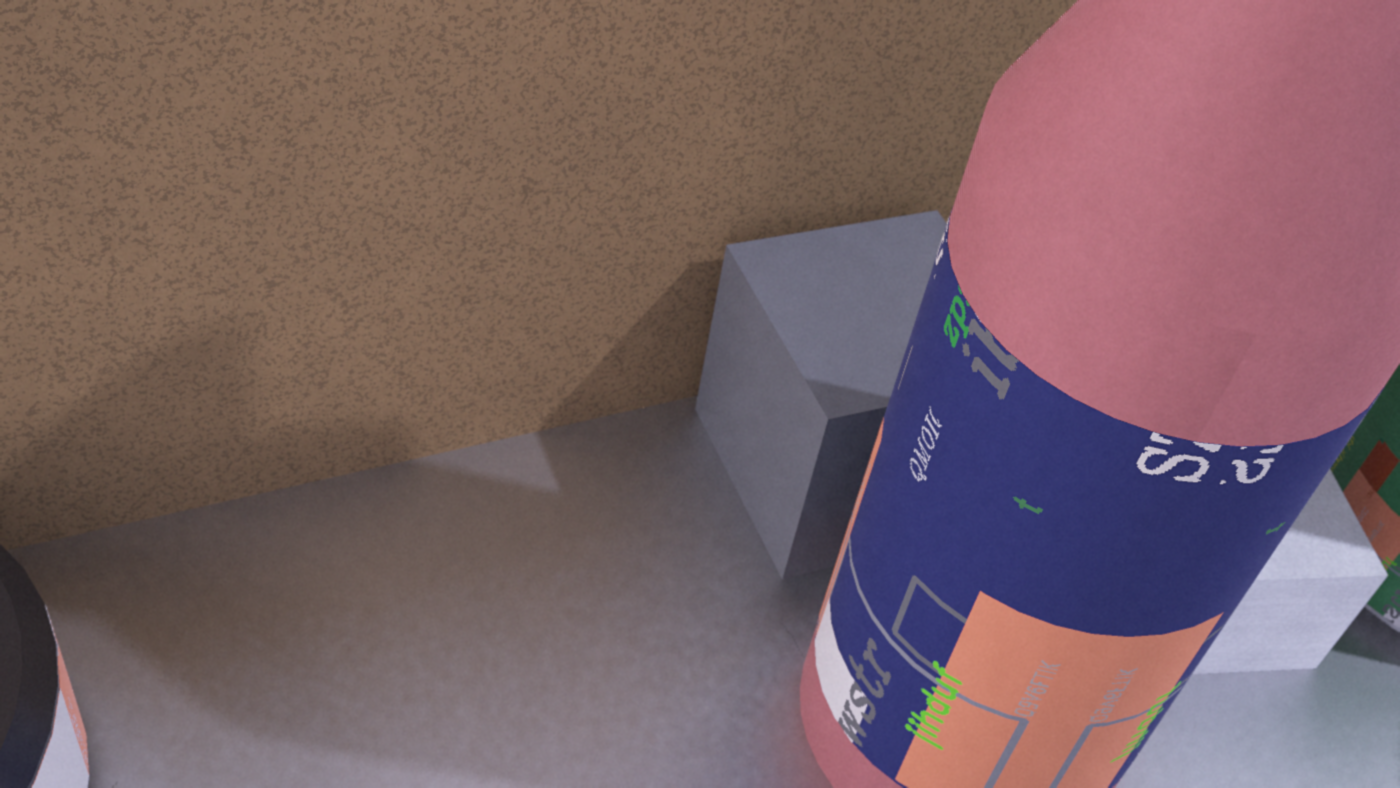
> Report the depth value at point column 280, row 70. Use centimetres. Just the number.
21.6
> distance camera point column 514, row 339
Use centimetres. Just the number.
27.6
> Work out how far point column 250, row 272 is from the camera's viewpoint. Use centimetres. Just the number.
24.0
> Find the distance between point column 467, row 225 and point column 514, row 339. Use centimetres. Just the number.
3.1
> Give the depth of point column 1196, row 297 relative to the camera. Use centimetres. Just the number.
15.7
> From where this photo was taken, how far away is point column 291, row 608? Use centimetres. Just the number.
26.2
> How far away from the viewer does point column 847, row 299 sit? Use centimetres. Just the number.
26.9
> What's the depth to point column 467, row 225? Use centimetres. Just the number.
25.1
